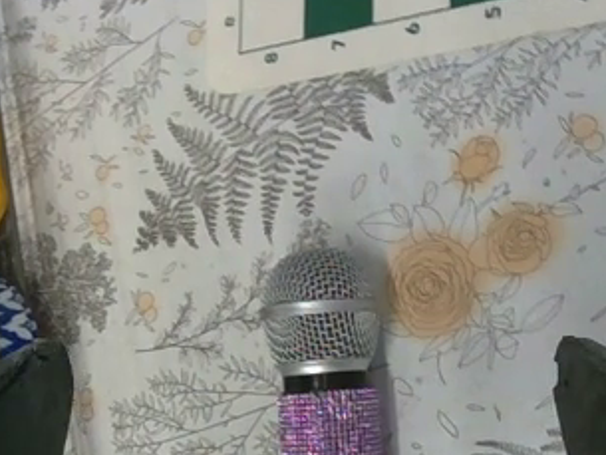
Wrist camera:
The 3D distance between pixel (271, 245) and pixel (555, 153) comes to 13.7 centimeters.
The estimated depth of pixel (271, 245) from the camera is 40.5 centimeters.
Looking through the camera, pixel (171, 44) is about 46.1 centimeters away.
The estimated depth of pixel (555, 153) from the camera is 34.4 centimeters.
